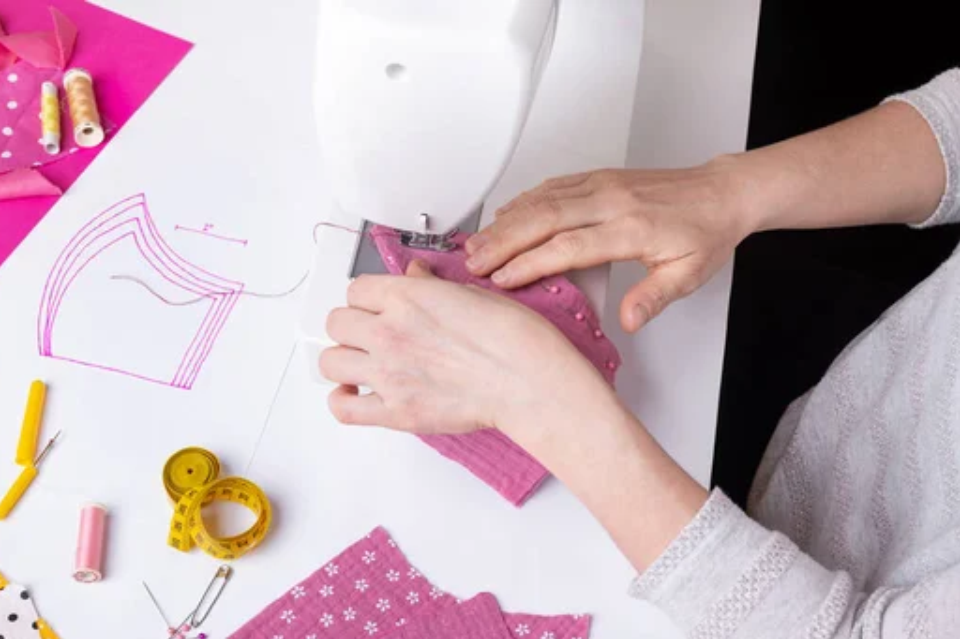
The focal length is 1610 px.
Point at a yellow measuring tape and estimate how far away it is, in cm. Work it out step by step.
Pixel: (209, 490)
Edge pixels: (169, 458), (252, 548)
Size in the image = sqrt((252 - 169)^2 + (548 - 458)^2) = 122 px
Real size ≈ 8.0 cm
Depth = focal length * real size / size in the image = 1610 * 8.0 / 122 = 105.6 cm
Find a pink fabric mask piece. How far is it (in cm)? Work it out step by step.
Pixel: (544, 302)
Edge pixels: (467, 235), (533, 491)
Size in the image = sqrt((533 - 467)^2 + (491 - 235)^2) = 264 px
Real size ≈ 17.6 cm
Depth = focal length * real size / size in the image = 1610 * 17.6 / 264 = 107.3 cm
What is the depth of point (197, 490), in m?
1.04
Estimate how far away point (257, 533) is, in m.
1.04
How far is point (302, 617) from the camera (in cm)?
102.5
